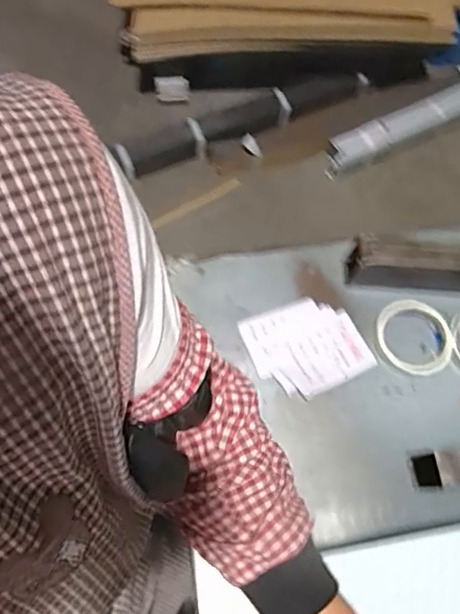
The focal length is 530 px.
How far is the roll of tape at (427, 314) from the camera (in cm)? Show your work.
Edges: (375, 338), (454, 338)
Real size ≈ 10.0 cm
Size in pixels = 454 − 375 = 79 px
Depth = focal length × real size / size in pixels = 530 × 10.0 / 79 = 67.1 cm
